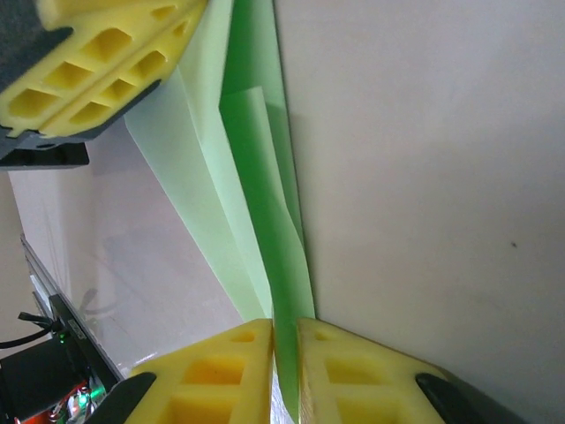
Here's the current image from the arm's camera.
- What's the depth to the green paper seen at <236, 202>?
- about 3.9 in
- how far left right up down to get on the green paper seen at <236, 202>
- left: 0.6 in, up: 1.2 in
